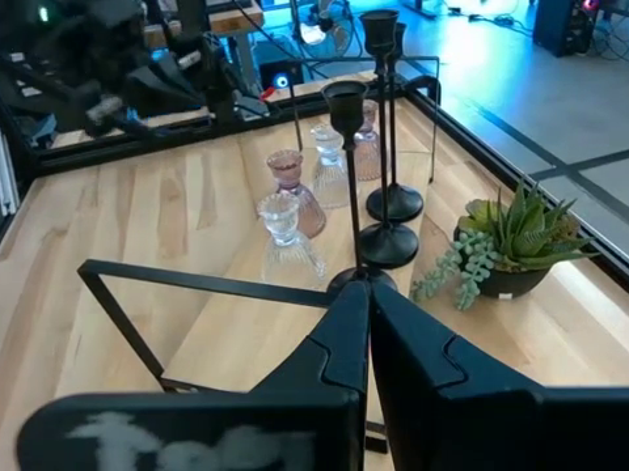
Operator: What's the depth to the black holders seen at (x=391, y=245)? In millimeters, please. Tell me briefly.
Robot: 441 mm, roughly.
Operator: What's the depth to point (x=4, y=276)? In millimeters, please. Tell me briefly.
Robot: 583 mm, roughly.
Operator: What's the depth to point (x=265, y=310)? In millimeters, please. Tell me briefly.
Robot: 417 mm, roughly.
Operator: What's the depth to point (x=146, y=51)? In millimeters, please. Tell me briefly.
Robot: 490 mm, roughly.
Operator: What's the depth to point (x=570, y=289)? In millimeters, please. Tell me briefly.
Robot: 439 mm, roughly.
